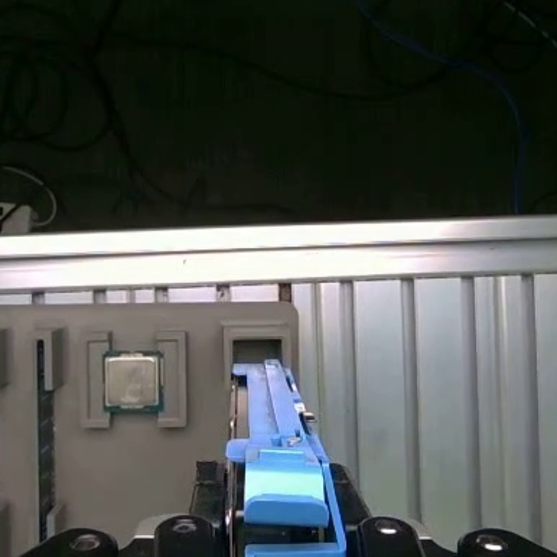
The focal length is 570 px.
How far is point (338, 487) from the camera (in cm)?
14.0
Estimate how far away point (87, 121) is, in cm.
119.0
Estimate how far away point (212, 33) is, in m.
1.191
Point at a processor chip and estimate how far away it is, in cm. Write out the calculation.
Location: (130, 381)
Edge pixels: (103, 382), (162, 382)
Apparent span = 162 - 103 = 59 px
Real span ~ 3.6 cm
Depth = focal length * real span / apparent span = 570 * 3.6 / 59 = 34.8 cm
